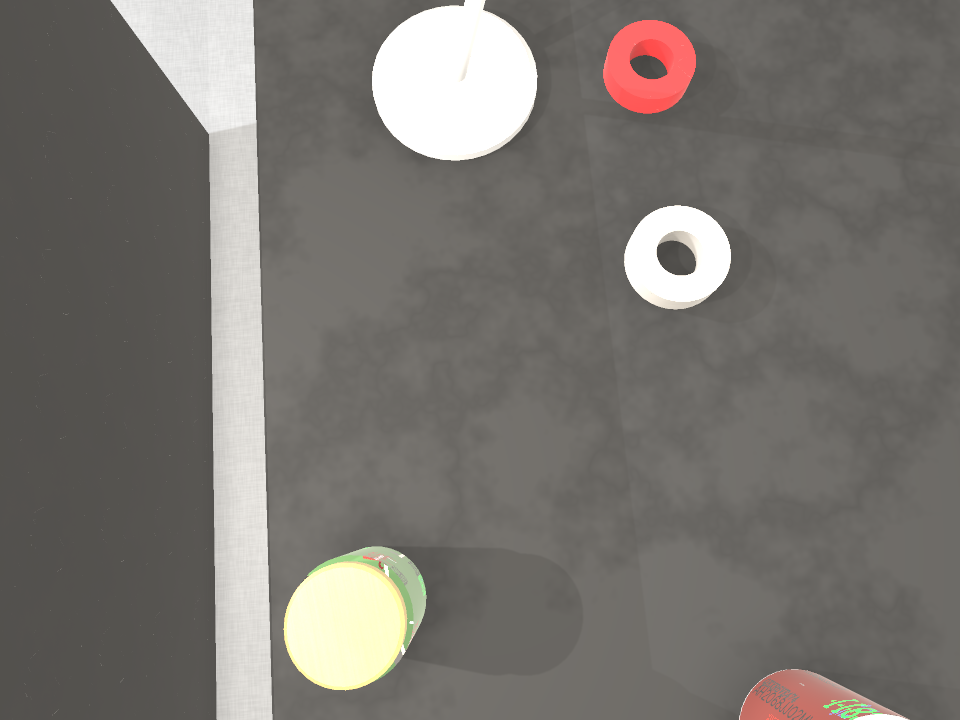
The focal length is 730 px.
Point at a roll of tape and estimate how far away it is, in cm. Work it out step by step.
Pixel: (688, 233)
Edges: (639, 294), (713, 220)
Apparent size = √((713 - 639)² + (294 - 220)²) = 105 px
Actual size ≈ 7.2 cm
Distance from the camera = focal length × actual size / apparent size = 730 × 7.2 / 105 = 50.1 cm
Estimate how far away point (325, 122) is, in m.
0.535
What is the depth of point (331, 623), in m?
0.359
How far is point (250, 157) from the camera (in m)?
1.368
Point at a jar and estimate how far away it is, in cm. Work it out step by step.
Pixel: (354, 617)
Edges: (301, 584), (407, 647)
Apparent size = √((407 - 301)² + (647 - 584)²) = 123 px
Actual size ≈ 6.0 cm
Distance from the camera = focal length × actual size / apparent size = 730 × 6.0 / 123 = 35.6 cm
